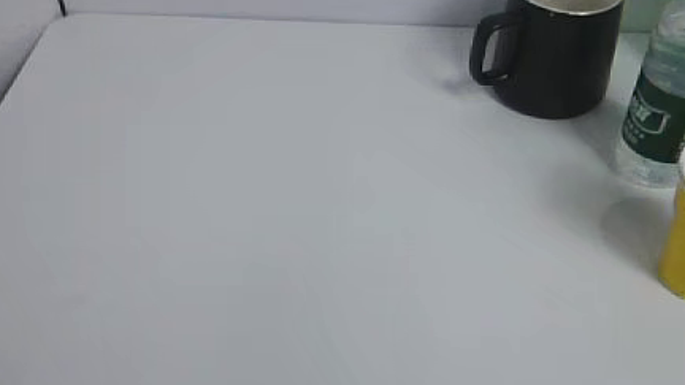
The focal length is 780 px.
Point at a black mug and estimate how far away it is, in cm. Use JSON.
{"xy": [557, 29], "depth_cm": 54.2}
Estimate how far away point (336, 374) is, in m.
0.423
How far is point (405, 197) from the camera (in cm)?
52.6
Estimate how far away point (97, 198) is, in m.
0.513
